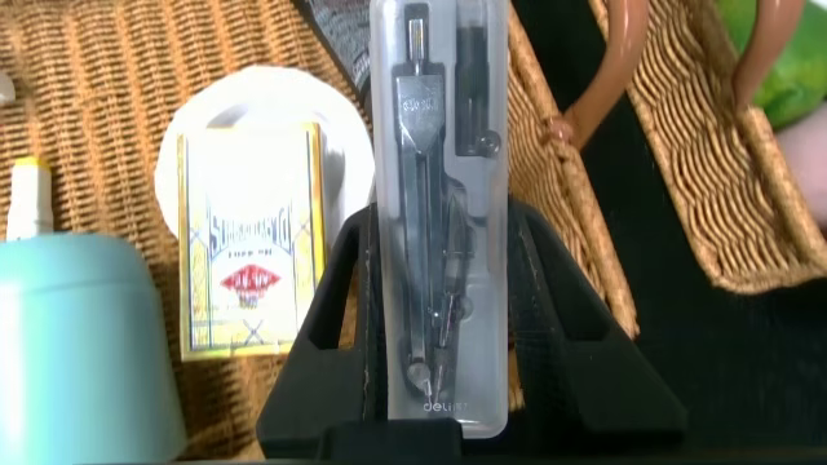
The small printed box at (251, 227) has a width of 6.0 cm.
The longest measurement of the small printed box at (251, 227) is around 9.5 cm.
